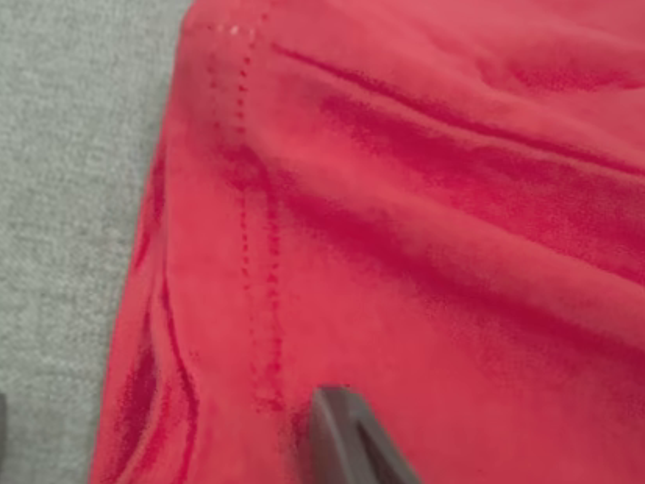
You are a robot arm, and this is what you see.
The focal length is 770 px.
Question: So how far away from us is the spot at pixel column 422, row 306 in this picture? (in metres) Answer in JSON.
Answer: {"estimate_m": 0.135}

Question: Camera-to-spot at pixel column 169, row 342 range? (in metres) Answer in JSON.
Answer: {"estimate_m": 0.110}

Question: Distance of the spot at pixel column 424, row 19 from the lens? (in metres) Answer in JSON.
Answer: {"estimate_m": 0.205}

Question: How much larger is the depth of the spot at pixel column 424, row 442 than that of the spot at pixel column 75, row 439? (in metres) Answer in JSON.
Answer: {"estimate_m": 0.020}

